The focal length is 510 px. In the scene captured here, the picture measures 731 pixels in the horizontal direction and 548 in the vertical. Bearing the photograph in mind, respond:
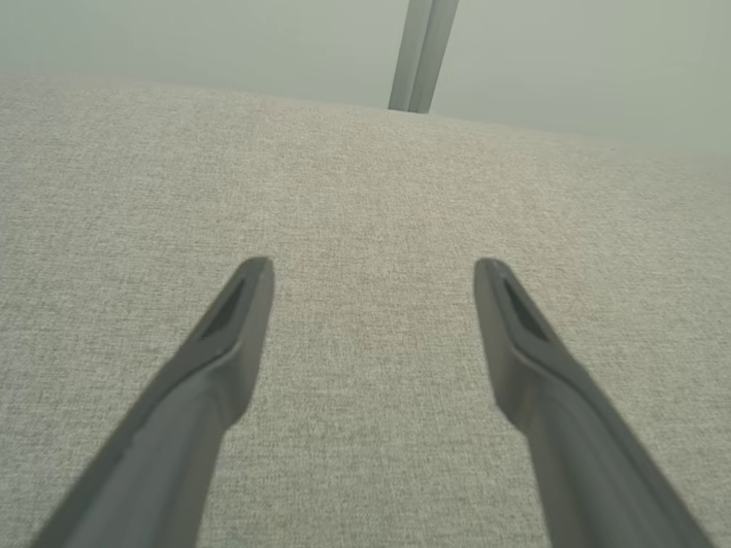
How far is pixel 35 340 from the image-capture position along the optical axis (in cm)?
18.3

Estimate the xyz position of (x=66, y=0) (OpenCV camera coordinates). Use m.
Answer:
(-0.368, -0.337, 0.591)

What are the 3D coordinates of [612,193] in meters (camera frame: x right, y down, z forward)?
(0.178, -0.058, 0.361)

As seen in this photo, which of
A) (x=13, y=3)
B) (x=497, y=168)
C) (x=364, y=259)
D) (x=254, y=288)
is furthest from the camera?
(x=13, y=3)

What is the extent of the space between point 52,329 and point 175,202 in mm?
94

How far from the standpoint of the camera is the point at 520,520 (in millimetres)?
172

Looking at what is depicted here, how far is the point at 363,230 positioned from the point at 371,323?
0.221ft

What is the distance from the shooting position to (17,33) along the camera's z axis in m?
0.605

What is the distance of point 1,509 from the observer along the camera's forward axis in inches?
5.65

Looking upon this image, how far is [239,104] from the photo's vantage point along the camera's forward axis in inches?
14.90

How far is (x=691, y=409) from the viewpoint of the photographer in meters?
0.218

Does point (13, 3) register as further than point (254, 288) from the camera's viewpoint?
Yes

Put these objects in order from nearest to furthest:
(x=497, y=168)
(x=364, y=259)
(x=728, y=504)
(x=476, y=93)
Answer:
1. (x=728, y=504)
2. (x=364, y=259)
3. (x=497, y=168)
4. (x=476, y=93)

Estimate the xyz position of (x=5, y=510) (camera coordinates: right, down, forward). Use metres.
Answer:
(-0.104, 0.069, 0.144)

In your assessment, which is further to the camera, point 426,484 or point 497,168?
point 497,168

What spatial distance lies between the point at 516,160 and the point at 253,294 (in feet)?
1.051

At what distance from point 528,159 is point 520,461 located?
0.259 m

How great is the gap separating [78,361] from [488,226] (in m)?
0.217

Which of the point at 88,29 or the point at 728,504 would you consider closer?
the point at 728,504

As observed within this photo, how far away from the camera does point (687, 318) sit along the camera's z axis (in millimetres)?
263

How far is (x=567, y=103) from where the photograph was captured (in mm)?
781

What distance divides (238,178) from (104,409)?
0.155 meters

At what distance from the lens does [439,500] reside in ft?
0.563
